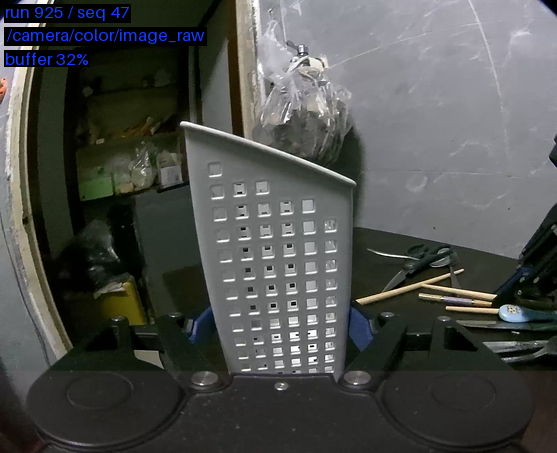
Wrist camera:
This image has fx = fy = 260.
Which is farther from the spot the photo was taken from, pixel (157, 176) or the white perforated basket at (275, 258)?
pixel (157, 176)

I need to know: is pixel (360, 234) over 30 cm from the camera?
Yes.

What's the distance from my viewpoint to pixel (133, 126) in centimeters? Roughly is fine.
149

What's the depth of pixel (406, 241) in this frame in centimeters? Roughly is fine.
48

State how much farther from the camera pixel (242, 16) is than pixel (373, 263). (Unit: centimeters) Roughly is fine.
24

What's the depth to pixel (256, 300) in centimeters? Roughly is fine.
11

